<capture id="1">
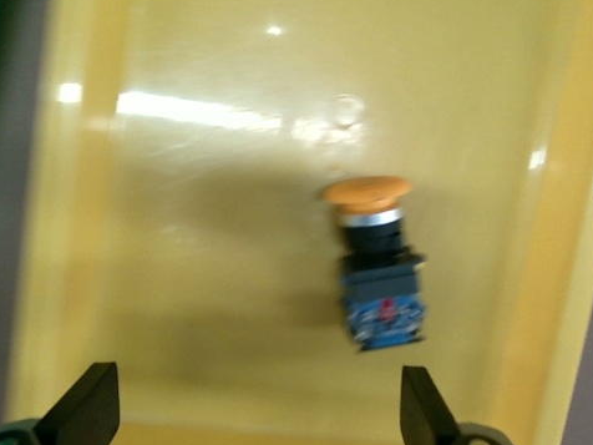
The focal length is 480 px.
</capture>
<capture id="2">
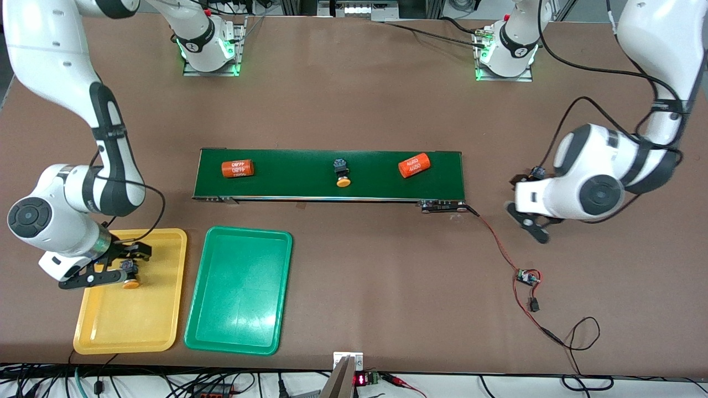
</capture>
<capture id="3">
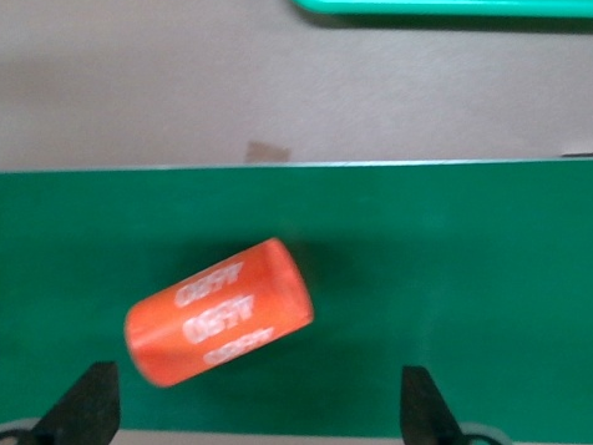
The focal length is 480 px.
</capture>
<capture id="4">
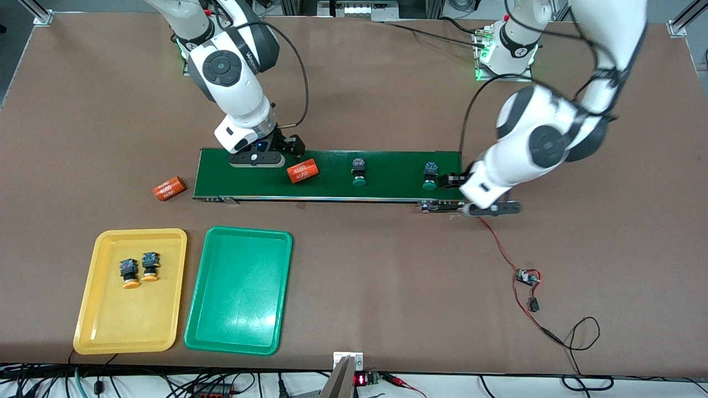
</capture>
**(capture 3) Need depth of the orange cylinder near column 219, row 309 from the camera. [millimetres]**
197

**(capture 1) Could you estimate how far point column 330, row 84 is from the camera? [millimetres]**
237

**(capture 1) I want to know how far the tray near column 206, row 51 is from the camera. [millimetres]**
228

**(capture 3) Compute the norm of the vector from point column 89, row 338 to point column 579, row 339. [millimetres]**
263

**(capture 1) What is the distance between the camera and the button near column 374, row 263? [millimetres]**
228

